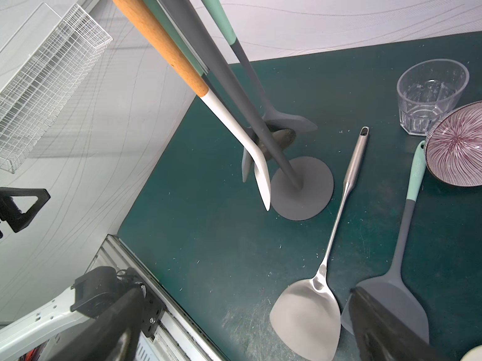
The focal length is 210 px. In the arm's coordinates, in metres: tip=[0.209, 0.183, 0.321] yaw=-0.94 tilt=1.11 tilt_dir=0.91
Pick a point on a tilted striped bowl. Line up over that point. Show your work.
Tilted striped bowl: pixel (481, 145)
Going straight down, the gripper lands at: (341, 320)
Offset right in the picture ≈ 0.231 m
Offset up in the picture ≈ 0.191 m
Picture right, in the arm's axes = (cos(yaw), sin(yaw)) = (cos(-0.94), sin(-0.94)) = (0.590, -0.808)
Picture up, in the arm's axes = (-sin(yaw), cos(yaw)) = (0.808, 0.590)
Move = offset right × picture right + offset up × picture up = 0.231 × (0.590, -0.808) + 0.191 × (0.808, 0.590) = (0.291, -0.074) m
Target = tip + move = (0.209, 0.183) + (0.291, -0.074) = (0.500, 0.109) m
Length of the move = √(0.291² + (-0.074)²) = 0.300 m
Lined up to begin with (within 0.02 m)? 0.300 ≥ 0.02, so no
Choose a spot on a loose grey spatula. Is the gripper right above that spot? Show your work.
Loose grey spatula: pixel (397, 291)
Going straight down, the gripper lands at: (341, 320)
Offset right in the picture ≈ 0.083 m
Offset up in the picture ≈ 0.034 m
Picture right, in the arm's axes = (cos(yaw), sin(yaw)) = (cos(-0.94), sin(-0.94)) = (0.590, -0.808)
Picture up, in the arm's axes = (-sin(yaw), cos(yaw)) = (0.808, 0.590)
Move = offset right × picture right + offset up × picture up = 0.083 × (0.590, -0.808) + 0.034 × (0.808, 0.590) = (0.076, -0.047) m
Target = tip + move = (0.209, 0.183) + (0.076, -0.047) = (0.285, 0.136) m
Length of the move = √(0.076² + (-0.047)²) = 0.089 m
Lined up (within 0.02 m)? 0.089 ≥ 0.02, so no
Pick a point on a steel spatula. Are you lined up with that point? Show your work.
Steel spatula: pixel (310, 318)
Going straight down, the gripper lands at: (341, 320)
Offset right in the picture ≈ -0.045 m
Offset up in the picture ≈ 0.002 m
Picture right, in the arm's axes = (cos(yaw), sin(yaw)) = (cos(-0.94), sin(-0.94)) = (0.590, -0.808)
Picture up, in the arm's axes = (-sin(yaw), cos(yaw)) = (0.808, 0.590)
Move = offset right × picture right + offset up × picture up = -0.045 × (0.590, -0.808) + 0.002 × (0.808, 0.590) = (-0.025, 0.038) m
Target = tip + move = (0.209, 0.183) + (-0.025, 0.038) = (0.184, 0.221) m
Length of the move = √((-0.025)² + 0.038²) = 0.045 m
Lined up (within 0.02 m)? 0.045 ≥ 0.02, so no
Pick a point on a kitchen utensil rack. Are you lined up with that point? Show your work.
Kitchen utensil rack: pixel (305, 190)
Going straight down, the gripper lands at: (341, 320)
Offset right in the picture ≈ -0.021 m
Offset up in the picture ≈ 0.219 m
Picture right, in the arm's axes = (cos(yaw), sin(yaw)) = (cos(-0.94), sin(-0.94)) = (0.590, -0.808)
Picture up, in the arm's axes = (-sin(yaw), cos(yaw)) = (0.808, 0.590)
Move = offset right × picture right + offset up × picture up = -0.021 × (0.590, -0.808) + 0.219 × (0.808, 0.590) = (0.165, 0.146) m
Target = tip + move = (0.209, 0.183) + (0.165, 0.146) = (0.374, 0.329) m
Length of the move = √(0.165² + 0.146²) = 0.220 m
Lined up (within 0.02 m)? 0.220 ≥ 0.02, so no
